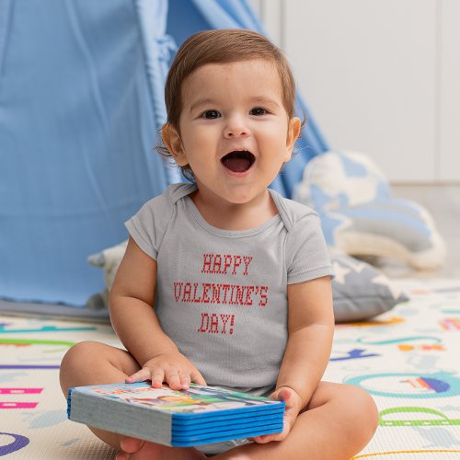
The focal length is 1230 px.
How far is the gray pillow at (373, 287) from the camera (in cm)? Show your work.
Edges: (333, 298), (408, 298)
Real span: about 11.1 cm
Apparent span = 408 - 333 = 75 px
Depth = focal length * real span / apparent span = 1230 * 11.1 / 75 = 182.0 cm
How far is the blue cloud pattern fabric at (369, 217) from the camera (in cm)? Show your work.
Edges: (312, 158), (434, 269)
Real span: about 37.4 cm
Apparent span = sqrt((434 - 312)^2 + (269 - 158)^2) = 165 px
Depth = focal length * real span / apparent span = 1230 * 37.4 / 165 = 278.8 cm
